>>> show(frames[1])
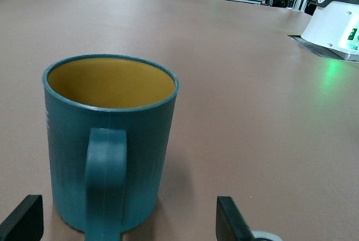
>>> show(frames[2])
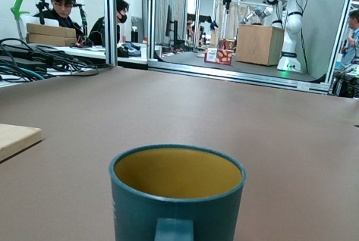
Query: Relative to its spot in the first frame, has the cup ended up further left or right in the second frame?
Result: right
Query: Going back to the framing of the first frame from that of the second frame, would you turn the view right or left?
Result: right
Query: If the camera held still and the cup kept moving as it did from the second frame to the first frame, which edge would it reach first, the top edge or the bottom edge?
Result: the top edge
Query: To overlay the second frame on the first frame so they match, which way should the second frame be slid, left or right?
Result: left
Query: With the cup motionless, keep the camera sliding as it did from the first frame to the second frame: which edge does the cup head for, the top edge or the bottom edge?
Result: the bottom edge
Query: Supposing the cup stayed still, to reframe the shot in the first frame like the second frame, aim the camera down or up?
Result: up
